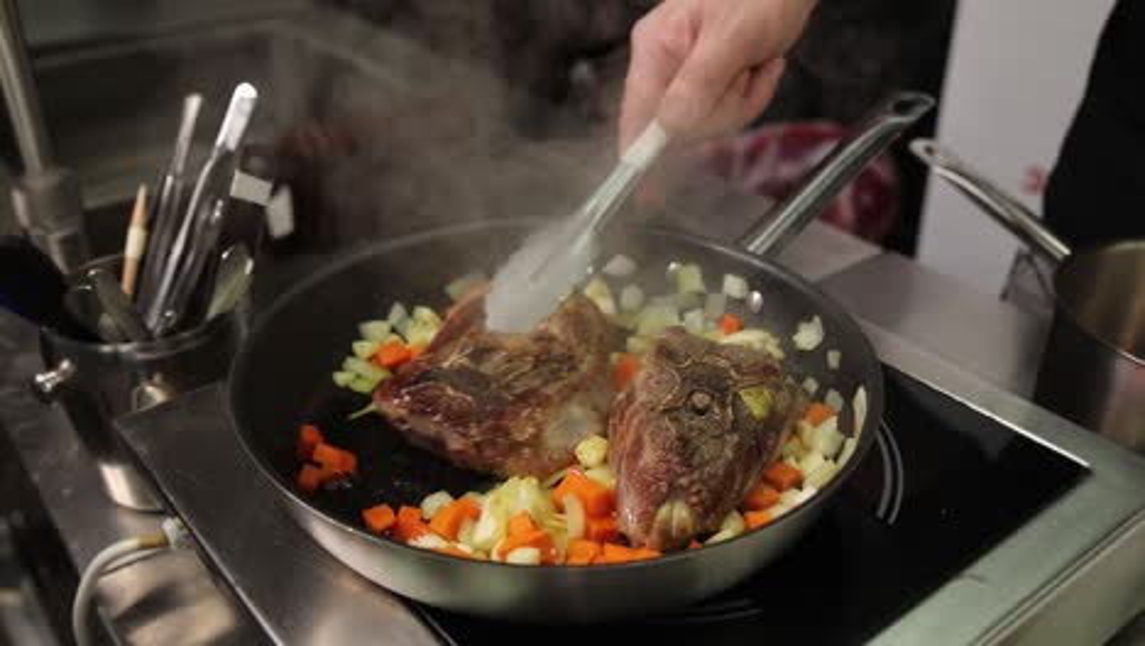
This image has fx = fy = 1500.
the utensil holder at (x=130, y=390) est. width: 4.5 inches
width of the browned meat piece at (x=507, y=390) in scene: 4.0 inches
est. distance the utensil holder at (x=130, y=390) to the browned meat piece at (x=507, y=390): 8.1 inches
